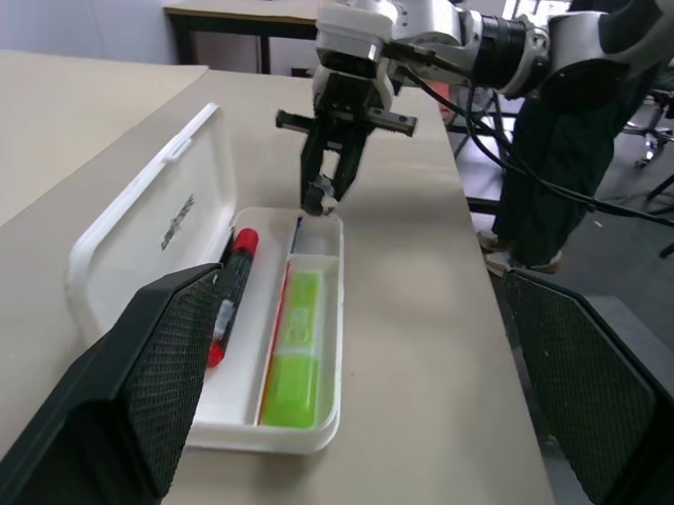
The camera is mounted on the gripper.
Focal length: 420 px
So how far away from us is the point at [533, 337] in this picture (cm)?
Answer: 8.8cm
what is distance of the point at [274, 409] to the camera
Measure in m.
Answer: 0.206m
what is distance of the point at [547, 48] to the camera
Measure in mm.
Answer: 338mm
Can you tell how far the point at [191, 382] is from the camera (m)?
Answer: 0.080m
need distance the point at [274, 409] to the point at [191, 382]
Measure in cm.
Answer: 13.7cm
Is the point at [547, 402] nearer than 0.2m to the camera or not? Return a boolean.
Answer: true
